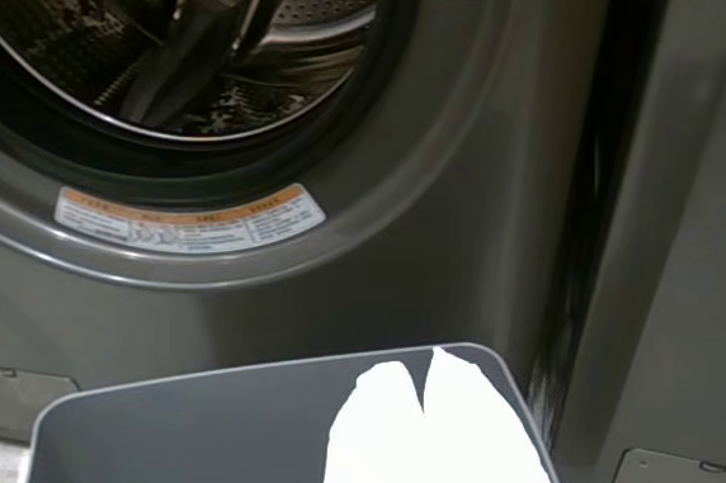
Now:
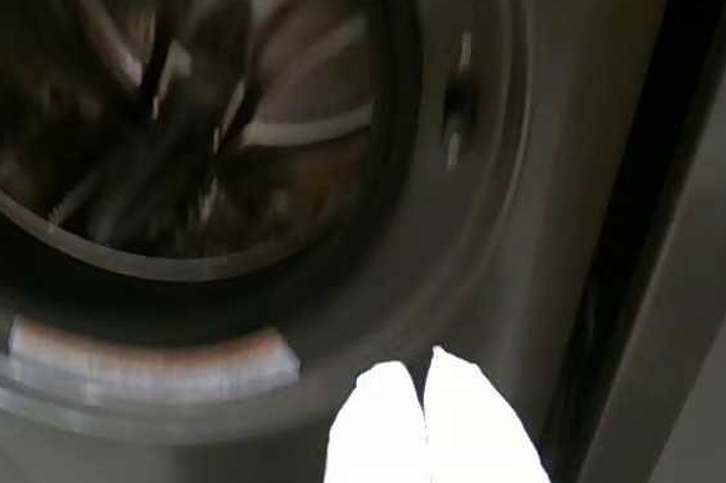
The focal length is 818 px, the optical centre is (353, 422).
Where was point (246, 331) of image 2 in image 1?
[272, 188]
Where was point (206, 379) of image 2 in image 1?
[237, 232]
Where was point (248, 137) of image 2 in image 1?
[264, 43]
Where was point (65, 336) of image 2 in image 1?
[105, 199]
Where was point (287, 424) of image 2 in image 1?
[308, 266]
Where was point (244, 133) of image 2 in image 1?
[261, 39]
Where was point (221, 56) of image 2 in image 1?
out of view
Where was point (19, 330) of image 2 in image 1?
[63, 195]
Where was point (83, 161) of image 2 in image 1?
[110, 64]
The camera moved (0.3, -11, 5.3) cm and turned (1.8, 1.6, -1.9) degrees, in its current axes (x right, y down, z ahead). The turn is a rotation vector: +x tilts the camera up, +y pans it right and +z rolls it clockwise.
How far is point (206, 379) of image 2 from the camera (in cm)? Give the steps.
In image 1: (237, 232)
Lens distortion: small
Without the rotation = (237, 232) rotated by (-1.8, -1.6, 1.9) degrees = (220, 254)
Disparity in y = 254 - 379 = -125 px
Pixels from centre = 254 - 422 = -168 px
Depth = (focal length * move down - pixels from centre * move ahead) / disparity = (818 * (-11) - (-168) * 5.3) / (-125) = (-8998 - (-890.4)) / (-125) = -8107.6 / (-125) = 64.9 cm
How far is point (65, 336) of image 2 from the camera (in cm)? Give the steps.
In image 1: (105, 199)
Lens distortion: small
Without the rotation = (105, 199) rotated by (-1.8, -1.6, 1.9) degrees = (89, 216)
Disparity in y = 216 - 336 = -120 px
Pixels from centre = 216 - 422 = -206 px
Depth = (focal length * move down - pixels from centre * move ahead) / disparity = (818 * (-11) - (-206) * 5.3) / (-120) = (-8998 - (-1091.8)) / (-120) = -7906.2 / (-120) = 65.9 cm
